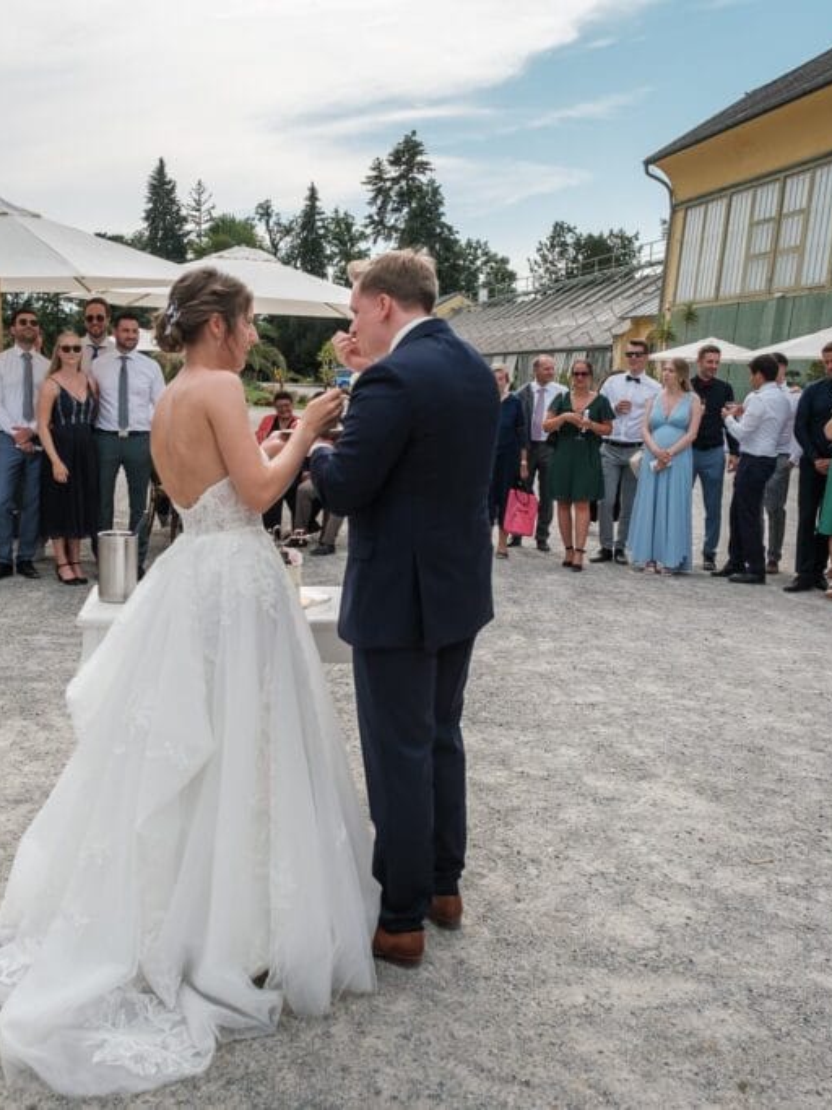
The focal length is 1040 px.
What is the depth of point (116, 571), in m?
4.48
